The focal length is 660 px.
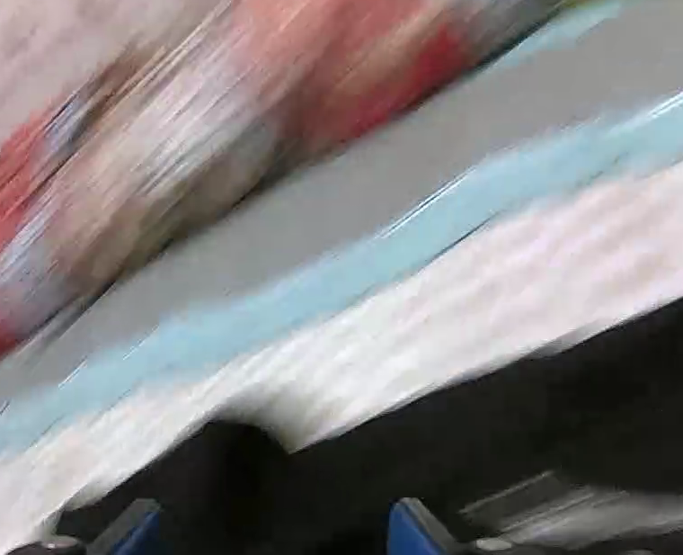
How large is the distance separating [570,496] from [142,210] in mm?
639

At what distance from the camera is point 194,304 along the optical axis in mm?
562

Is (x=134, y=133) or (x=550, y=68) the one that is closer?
(x=550, y=68)

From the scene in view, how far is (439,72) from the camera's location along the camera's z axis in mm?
677

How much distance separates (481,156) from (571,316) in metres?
0.215

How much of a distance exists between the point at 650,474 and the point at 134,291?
1.975 feet

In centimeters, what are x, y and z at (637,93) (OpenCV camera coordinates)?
(20.4, -12.9, 41.9)

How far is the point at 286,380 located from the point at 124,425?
0.482ft

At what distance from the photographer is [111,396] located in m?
0.507

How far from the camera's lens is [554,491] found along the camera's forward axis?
0.187 meters

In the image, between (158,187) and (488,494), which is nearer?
(488,494)

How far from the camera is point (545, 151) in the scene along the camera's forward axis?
1.381 ft

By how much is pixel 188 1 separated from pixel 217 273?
87.4cm

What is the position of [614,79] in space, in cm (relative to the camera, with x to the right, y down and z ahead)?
(20.3, -15.0, 45.6)

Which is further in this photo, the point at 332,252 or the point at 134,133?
the point at 134,133

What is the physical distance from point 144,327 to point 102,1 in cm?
92.6

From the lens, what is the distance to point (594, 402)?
20.6 cm

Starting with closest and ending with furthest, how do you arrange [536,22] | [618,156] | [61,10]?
[618,156] < [536,22] < [61,10]

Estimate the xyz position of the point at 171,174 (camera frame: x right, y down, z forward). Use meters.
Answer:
(-0.185, -0.116, 0.717)

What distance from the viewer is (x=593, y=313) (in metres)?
0.273

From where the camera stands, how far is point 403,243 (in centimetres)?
43.2

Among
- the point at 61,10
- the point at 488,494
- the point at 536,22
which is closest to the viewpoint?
the point at 488,494

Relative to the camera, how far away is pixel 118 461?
0.415 meters
